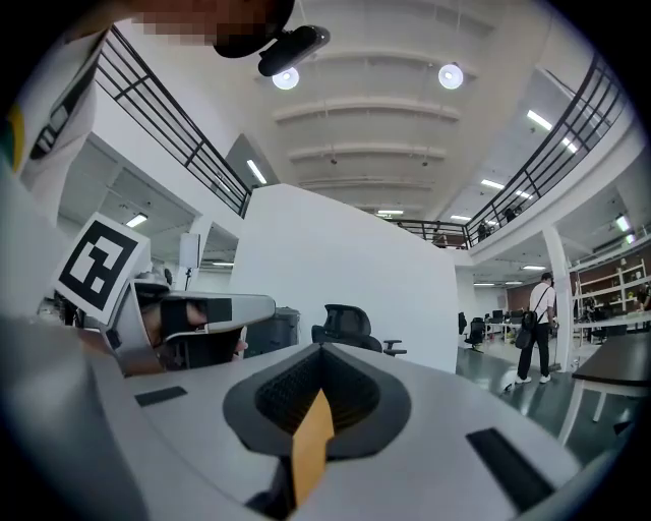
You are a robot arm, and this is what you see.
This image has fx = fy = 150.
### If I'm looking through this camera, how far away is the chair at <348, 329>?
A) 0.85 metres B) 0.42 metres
A) 0.85 metres

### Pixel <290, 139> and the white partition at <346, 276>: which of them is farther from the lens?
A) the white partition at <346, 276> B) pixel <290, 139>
B) pixel <290, 139>

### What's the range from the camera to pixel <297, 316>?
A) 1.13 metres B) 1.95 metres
B) 1.95 metres

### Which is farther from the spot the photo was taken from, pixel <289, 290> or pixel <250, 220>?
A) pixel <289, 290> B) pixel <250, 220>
B) pixel <250, 220>

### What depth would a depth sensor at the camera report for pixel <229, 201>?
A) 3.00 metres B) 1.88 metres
A) 3.00 metres

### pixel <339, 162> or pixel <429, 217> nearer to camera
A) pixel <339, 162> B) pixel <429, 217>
A) pixel <339, 162>

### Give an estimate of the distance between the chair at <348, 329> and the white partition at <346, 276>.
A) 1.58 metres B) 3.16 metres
A) 1.58 metres

